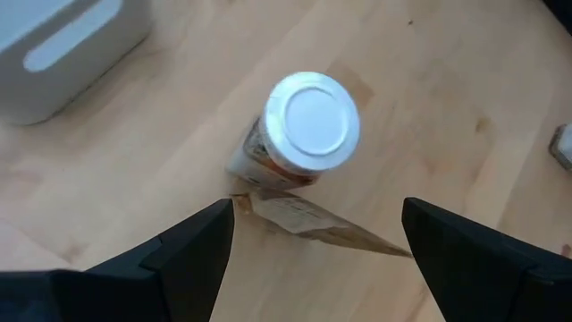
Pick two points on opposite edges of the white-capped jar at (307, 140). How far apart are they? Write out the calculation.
Real span ≈ 4.0 cm
Endpoints: (262, 113), (341, 162)
Span in the image = √((341 − 262)² + (162 − 113)²) = 93 px
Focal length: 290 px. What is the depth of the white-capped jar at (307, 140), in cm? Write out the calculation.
Distance from the camera = focal length × real span ÷ span in the image = 290 × 4.0 ÷ 93 = 12.5 cm
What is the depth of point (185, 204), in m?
0.202
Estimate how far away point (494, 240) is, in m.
0.070
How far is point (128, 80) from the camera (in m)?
0.201
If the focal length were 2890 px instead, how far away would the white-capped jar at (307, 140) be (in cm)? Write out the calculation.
Distance from the camera = focal length × real span ÷ span in the image = 2890 × 4.0 ÷ 93 = 124.3 cm
